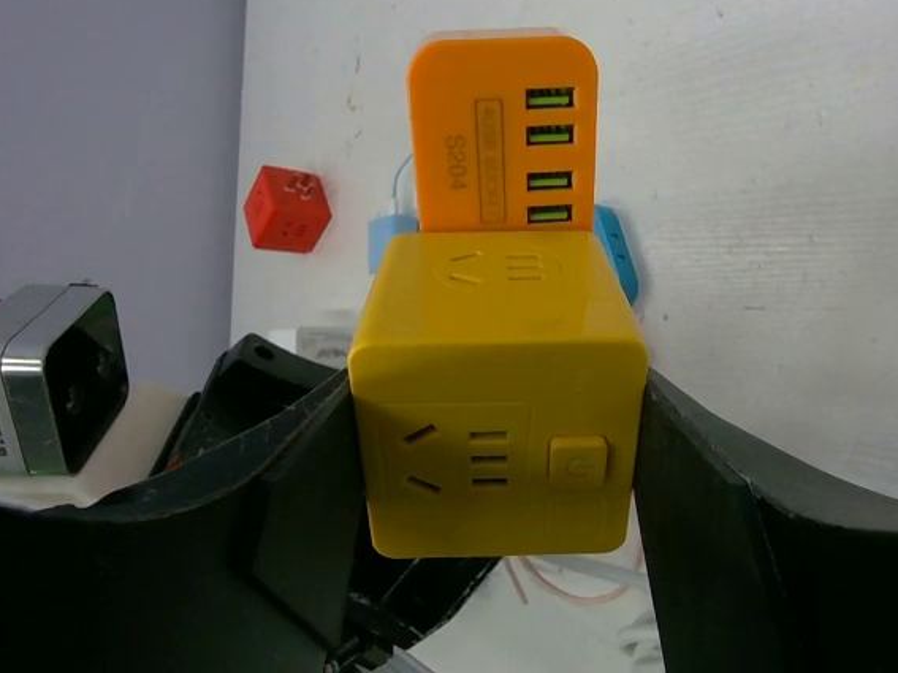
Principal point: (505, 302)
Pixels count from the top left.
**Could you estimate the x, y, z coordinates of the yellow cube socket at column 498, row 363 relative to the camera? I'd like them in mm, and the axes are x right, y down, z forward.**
[-1, 12, 120]

